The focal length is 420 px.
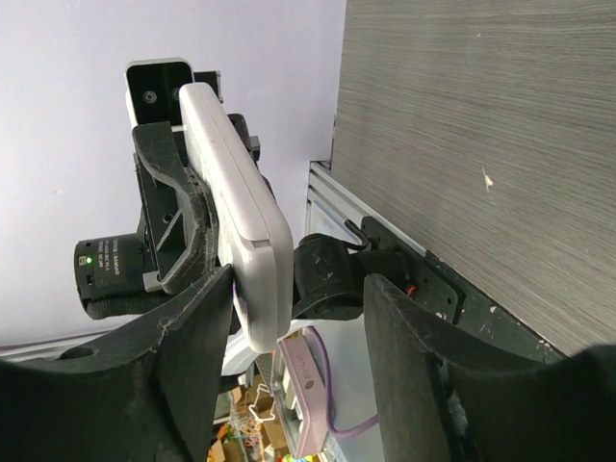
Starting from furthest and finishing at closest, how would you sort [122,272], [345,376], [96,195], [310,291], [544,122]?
[345,376]
[96,195]
[310,291]
[544,122]
[122,272]

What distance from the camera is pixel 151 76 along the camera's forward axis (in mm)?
263

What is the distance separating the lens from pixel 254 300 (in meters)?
0.133

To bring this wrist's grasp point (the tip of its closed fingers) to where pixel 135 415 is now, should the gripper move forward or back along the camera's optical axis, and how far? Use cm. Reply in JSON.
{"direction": "back", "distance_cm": 9.0}

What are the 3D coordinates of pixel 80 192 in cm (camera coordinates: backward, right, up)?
(-62.7, -34.6, 5.8)

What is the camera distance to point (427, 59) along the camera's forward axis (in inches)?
16.73

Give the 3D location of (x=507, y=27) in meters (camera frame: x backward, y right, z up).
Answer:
(-0.333, 0.160, 0.163)

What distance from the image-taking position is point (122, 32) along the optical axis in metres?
0.556

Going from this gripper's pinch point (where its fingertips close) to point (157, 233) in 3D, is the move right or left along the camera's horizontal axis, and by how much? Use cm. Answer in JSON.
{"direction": "left", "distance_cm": 7.8}

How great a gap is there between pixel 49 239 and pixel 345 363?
511mm

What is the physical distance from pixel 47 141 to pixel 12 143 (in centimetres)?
4.4

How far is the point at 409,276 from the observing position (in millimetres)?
474

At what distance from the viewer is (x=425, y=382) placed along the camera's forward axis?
0.068 meters

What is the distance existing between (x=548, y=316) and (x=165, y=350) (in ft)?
1.087

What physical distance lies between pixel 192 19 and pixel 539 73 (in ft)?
1.524

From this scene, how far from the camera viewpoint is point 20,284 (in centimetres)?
65.4

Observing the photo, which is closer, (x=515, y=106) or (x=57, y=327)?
(x=515, y=106)

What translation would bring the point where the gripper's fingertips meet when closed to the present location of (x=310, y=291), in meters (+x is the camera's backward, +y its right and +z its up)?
(-0.271, 0.006, -0.043)

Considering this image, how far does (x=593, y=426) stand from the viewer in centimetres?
3.5

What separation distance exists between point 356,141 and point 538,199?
301 millimetres

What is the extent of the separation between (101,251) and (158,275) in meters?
0.100

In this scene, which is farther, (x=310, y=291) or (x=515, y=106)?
(x=310, y=291)

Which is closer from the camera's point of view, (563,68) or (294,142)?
(563,68)

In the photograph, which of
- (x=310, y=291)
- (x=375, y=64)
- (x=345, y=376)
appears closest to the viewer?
(x=310, y=291)

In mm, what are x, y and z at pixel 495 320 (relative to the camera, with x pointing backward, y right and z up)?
(-377, 170, -82)

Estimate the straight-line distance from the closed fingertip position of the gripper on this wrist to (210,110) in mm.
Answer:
86

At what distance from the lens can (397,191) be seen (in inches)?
19.87
